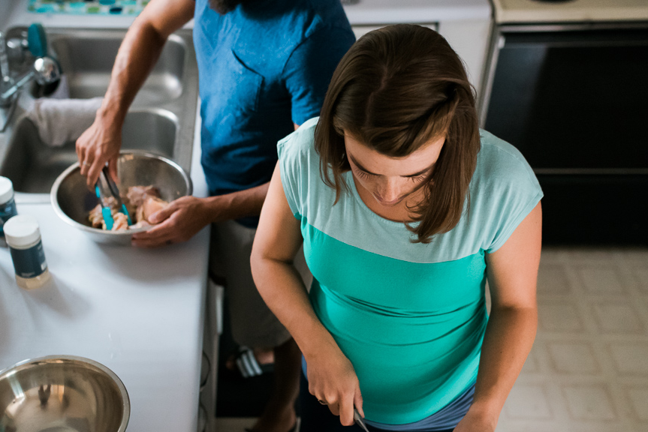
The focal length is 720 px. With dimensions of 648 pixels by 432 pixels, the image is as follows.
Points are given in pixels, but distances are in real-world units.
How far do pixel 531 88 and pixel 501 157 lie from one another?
1.42 m

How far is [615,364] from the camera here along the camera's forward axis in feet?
7.64

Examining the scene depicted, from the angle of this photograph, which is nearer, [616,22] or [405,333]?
[405,333]

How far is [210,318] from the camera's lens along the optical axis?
1938 millimetres

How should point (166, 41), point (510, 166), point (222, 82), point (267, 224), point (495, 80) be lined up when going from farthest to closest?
point (495, 80)
point (166, 41)
point (222, 82)
point (267, 224)
point (510, 166)

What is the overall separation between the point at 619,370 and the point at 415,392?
131cm

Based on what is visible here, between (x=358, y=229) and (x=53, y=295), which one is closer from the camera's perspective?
(x=358, y=229)

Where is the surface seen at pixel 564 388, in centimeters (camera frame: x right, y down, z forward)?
(76, 55, 227)

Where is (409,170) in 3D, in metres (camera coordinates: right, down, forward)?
(0.11, -0.06, 0.91)

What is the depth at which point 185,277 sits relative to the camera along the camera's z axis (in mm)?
1436

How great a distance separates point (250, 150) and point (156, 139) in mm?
556

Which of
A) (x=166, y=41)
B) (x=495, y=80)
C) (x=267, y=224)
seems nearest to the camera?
(x=267, y=224)

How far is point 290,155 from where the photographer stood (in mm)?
1095

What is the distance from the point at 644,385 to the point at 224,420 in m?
1.32

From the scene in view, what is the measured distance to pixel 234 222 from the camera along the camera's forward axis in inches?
67.5

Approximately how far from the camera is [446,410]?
130cm

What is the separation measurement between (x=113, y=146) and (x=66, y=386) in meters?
0.59

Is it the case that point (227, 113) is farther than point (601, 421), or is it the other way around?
point (601, 421)

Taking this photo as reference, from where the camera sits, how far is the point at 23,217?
1367mm

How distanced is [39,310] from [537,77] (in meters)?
1.68

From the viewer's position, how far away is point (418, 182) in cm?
97

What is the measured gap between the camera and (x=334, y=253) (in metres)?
1.14

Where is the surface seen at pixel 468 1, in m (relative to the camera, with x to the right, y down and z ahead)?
(0.45, -0.67, 2.25)
